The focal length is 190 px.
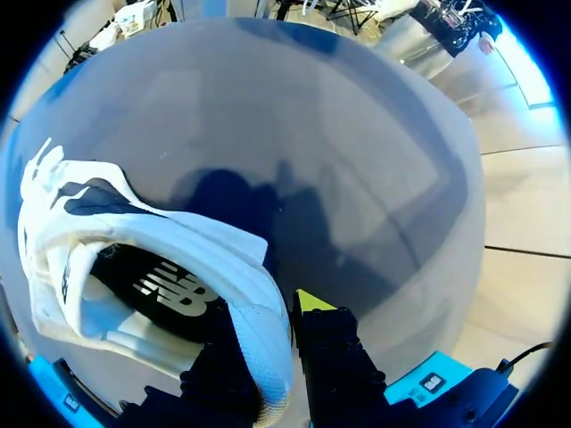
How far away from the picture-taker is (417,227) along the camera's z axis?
21.0 centimetres

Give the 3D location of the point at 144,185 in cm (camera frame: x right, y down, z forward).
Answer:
(-12.5, -2.9, 13.3)

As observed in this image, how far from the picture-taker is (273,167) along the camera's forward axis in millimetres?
161

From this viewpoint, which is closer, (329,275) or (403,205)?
(329,275)

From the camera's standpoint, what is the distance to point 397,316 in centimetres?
20.8

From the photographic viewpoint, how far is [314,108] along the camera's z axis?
0.170m

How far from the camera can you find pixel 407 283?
8.22 inches

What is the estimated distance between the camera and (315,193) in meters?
0.171

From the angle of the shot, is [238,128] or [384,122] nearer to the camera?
[238,128]

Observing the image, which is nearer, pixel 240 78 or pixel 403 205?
pixel 240 78

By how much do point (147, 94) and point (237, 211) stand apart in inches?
6.54

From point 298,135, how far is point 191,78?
0.429ft

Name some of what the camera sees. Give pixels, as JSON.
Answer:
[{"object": "shoe", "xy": [108, 242]}]

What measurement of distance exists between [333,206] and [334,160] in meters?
0.045

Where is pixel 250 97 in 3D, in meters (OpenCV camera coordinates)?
(-0.033, -0.117, 0.154)

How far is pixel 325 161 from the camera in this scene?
173 mm

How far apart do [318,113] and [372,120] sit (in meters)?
0.075

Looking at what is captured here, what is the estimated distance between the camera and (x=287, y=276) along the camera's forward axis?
16.6 centimetres
